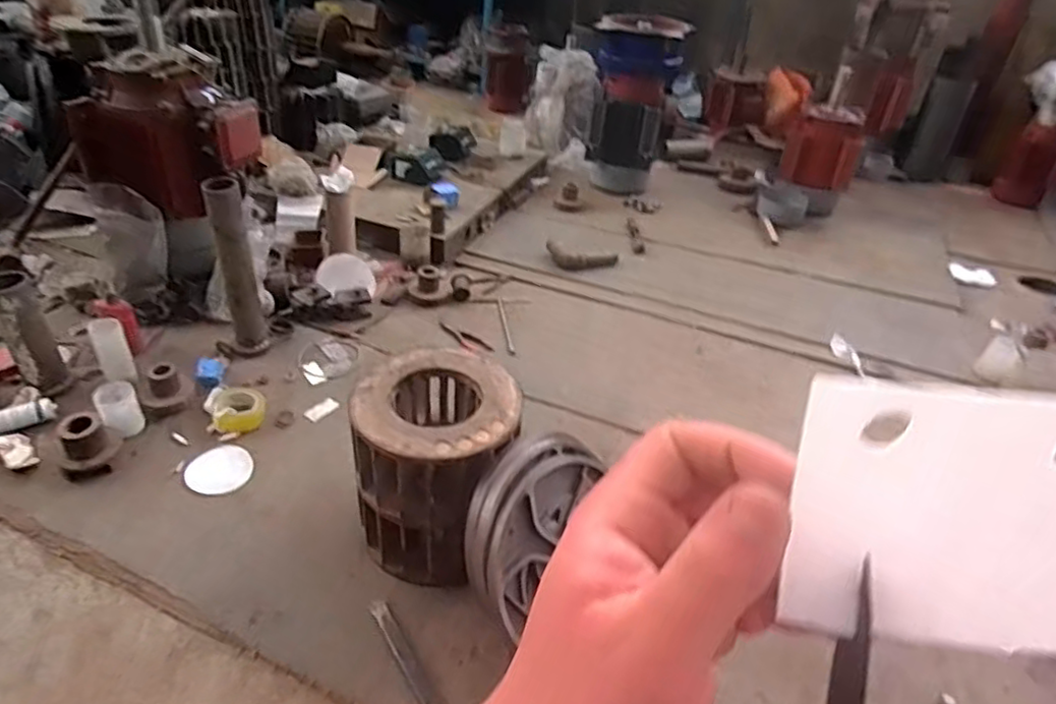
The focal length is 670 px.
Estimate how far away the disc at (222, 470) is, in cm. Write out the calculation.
Opposite edges: (185, 485), (253, 458)
Physical size ≈ 15.5 cm
Size in the image = √((253 − 185)² + (485 − 458)²) = 73 px
Distance from the camera = focal length × physical size / size in the image = 670 × 15.5 / 73 = 142.3 cm
